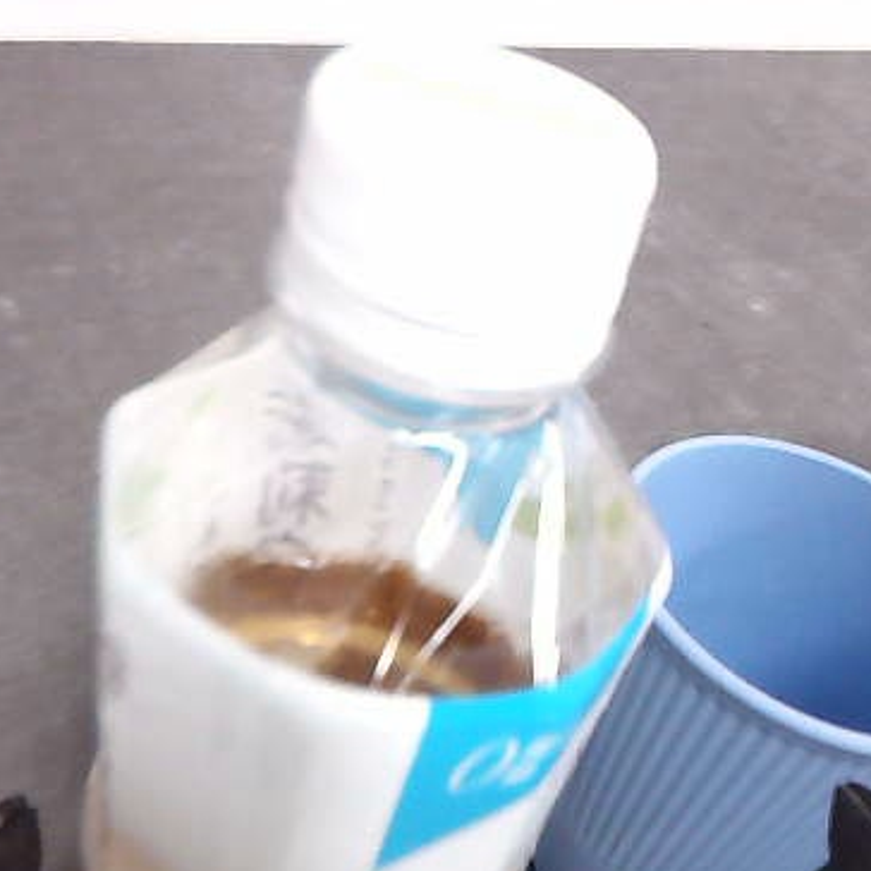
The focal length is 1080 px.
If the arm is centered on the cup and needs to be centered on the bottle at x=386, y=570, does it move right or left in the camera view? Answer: left
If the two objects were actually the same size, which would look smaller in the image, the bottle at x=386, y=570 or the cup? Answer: the cup
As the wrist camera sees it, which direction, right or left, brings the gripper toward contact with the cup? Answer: right
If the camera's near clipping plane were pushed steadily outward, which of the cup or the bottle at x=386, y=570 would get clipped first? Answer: the bottle
